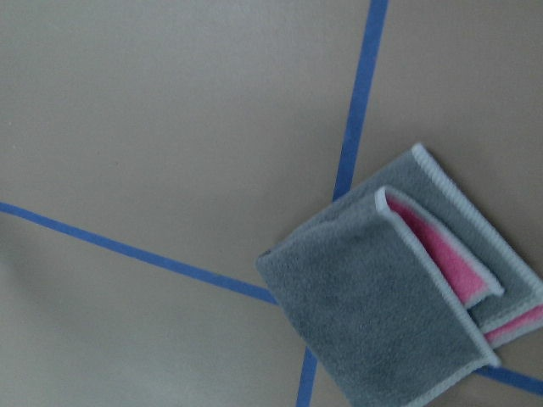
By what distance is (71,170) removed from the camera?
34.1 centimetres

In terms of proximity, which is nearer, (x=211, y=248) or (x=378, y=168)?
(x=378, y=168)

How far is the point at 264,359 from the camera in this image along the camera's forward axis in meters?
0.296

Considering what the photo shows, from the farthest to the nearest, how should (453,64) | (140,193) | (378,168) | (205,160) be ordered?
(140,193), (205,160), (378,168), (453,64)

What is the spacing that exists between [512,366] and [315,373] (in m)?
0.125

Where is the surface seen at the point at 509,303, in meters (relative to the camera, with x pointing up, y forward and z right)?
(-0.056, 0.213, 0.129)

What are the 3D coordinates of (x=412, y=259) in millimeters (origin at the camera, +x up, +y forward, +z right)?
(-32, 219, 79)

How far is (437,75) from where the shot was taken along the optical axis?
21.5cm

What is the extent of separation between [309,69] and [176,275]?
18.8 cm

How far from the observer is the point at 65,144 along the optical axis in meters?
0.339

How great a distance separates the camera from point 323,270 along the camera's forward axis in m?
0.239

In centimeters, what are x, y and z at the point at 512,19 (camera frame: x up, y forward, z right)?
(9.3, 19.6, 12.2)

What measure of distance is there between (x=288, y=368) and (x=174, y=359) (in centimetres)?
10.6

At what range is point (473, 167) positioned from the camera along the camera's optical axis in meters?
0.216

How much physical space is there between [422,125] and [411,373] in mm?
149

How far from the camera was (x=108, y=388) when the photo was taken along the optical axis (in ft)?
1.237

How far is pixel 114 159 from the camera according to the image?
31.9 centimetres

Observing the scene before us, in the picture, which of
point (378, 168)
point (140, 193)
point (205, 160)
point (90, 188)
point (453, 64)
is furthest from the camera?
point (90, 188)

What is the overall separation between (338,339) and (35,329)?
13.16 inches

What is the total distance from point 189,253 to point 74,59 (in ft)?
0.600

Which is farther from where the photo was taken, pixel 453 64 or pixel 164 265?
pixel 164 265

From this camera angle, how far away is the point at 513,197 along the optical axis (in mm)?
210

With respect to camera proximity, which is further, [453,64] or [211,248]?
[211,248]
